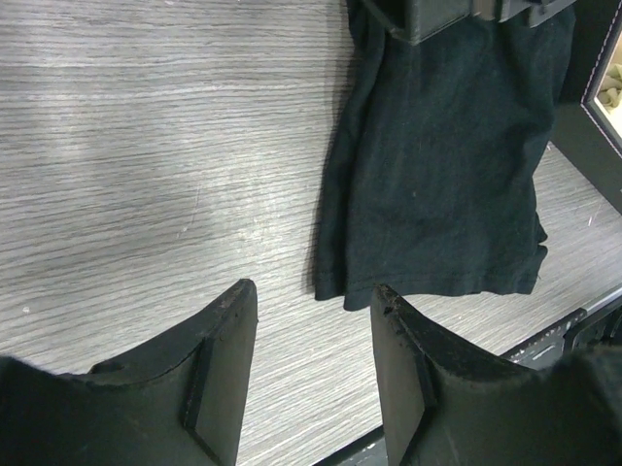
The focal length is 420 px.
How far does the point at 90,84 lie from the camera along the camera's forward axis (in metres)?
0.150

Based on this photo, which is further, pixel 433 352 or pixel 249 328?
pixel 249 328

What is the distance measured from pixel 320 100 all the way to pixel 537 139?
0.158 meters

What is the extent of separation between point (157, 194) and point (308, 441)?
0.579ft

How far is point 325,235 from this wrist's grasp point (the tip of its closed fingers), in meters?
0.073

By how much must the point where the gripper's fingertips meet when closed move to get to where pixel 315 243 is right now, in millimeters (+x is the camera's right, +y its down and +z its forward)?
(2, -13, 73)

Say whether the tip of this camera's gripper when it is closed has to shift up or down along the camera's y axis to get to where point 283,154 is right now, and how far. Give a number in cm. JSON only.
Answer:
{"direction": "up", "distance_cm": 5.6}

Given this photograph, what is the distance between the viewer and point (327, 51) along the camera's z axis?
19.8 centimetres

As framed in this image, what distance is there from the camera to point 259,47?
18.0cm

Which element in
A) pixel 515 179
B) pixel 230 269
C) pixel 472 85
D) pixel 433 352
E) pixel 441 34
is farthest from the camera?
pixel 515 179

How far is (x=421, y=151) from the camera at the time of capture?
0.781 ft

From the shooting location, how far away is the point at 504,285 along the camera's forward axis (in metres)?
0.308

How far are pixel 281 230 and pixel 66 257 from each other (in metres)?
0.093

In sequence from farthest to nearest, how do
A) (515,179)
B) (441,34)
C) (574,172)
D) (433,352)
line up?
(574,172)
(515,179)
(441,34)
(433,352)

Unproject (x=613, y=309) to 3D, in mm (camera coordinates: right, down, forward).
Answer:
(342, 86, 463)

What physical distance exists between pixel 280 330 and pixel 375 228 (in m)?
0.075

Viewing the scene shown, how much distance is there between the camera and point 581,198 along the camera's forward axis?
37.6cm

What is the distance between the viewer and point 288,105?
7.63 inches

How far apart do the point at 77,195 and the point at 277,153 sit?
85 mm

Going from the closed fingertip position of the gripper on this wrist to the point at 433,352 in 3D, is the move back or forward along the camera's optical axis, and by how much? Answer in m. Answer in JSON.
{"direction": "back", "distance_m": 0.070}

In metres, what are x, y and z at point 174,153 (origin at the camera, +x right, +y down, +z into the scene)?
(-0.055, -0.032, 0.171)

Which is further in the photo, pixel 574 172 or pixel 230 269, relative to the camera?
pixel 574 172

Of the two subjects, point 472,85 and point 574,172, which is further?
point 574,172

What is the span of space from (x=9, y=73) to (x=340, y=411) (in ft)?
0.785

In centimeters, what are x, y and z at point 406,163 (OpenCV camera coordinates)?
(5.3, -3.8, 23.2)

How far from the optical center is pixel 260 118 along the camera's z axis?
18.8 centimetres

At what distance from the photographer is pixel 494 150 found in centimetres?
26.7
